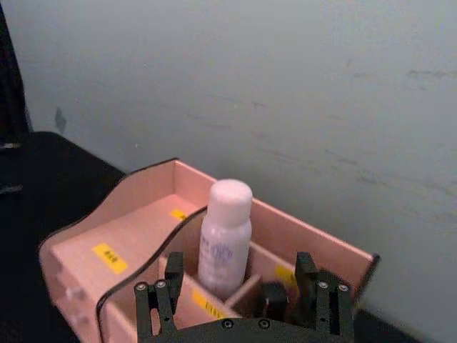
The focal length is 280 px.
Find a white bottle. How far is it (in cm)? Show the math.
Location: (226, 228)
Opposite edges: (201, 235), (248, 243)
Size in pixels = √((248 − 201)² + (243 − 235)²) = 48 px
Real size ≈ 4.0 cm
Depth = focal length × real size / size in pixels = 280 × 4.0 / 48 = 23.3 cm
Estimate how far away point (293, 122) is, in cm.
35.6
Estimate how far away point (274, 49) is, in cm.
34.1
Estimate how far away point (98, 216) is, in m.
0.33
